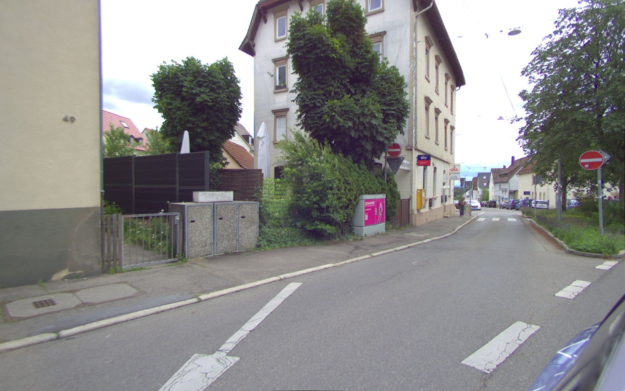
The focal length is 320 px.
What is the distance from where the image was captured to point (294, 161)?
1042cm

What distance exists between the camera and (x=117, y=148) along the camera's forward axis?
24.3m

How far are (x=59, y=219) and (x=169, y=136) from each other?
14.3 meters

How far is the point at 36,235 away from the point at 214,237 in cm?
336

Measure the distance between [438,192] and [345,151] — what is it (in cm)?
1180

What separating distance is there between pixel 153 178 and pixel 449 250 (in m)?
9.51

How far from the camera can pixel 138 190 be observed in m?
11.3

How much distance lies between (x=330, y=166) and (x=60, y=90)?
7.56m

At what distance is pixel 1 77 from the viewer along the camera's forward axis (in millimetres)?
5023

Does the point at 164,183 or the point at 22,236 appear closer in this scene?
the point at 22,236

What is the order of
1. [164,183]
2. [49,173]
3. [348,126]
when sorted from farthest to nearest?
[348,126] > [164,183] > [49,173]

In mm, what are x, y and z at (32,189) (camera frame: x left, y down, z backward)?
(4551, -33, -5338)

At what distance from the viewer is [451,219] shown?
21.1 metres

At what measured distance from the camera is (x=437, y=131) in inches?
860

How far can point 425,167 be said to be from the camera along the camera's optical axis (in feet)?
63.6

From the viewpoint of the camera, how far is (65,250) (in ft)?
18.5

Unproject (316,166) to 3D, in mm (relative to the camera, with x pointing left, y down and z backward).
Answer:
(-264, -820, -10854)

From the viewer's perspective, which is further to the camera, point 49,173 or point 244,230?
point 244,230

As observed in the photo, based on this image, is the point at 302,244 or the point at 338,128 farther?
the point at 338,128

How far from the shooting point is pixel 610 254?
7948mm

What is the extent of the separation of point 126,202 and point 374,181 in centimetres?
933

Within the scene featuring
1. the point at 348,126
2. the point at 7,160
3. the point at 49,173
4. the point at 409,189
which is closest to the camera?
the point at 7,160

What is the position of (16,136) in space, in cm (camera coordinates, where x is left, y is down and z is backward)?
(468, -85, -517)
